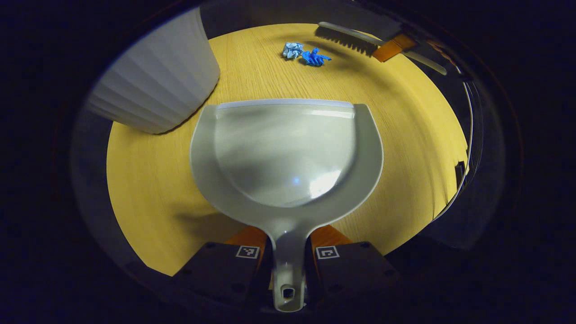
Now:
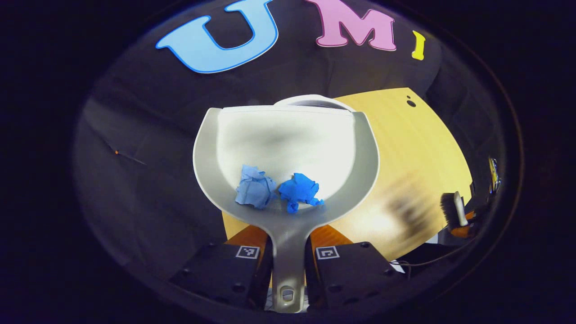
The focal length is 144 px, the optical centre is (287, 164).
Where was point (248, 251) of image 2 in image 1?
on the gripper
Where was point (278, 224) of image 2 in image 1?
moved
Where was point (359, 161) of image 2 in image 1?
moved
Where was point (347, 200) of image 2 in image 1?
moved
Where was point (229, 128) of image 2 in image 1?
moved
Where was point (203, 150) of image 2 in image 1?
moved
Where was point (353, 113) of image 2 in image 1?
moved
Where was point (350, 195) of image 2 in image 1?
moved
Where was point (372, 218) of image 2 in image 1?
hidden
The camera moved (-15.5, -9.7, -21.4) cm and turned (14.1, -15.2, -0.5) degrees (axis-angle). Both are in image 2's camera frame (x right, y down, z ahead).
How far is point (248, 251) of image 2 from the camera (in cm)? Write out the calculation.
Match in image 1: it moves with the camera, so can't triangulate
Estimated depth: about 6.9 cm
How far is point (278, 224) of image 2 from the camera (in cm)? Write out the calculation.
Match in image 1: it moved, so can't triangulate
Estimated depth: about 11.7 cm
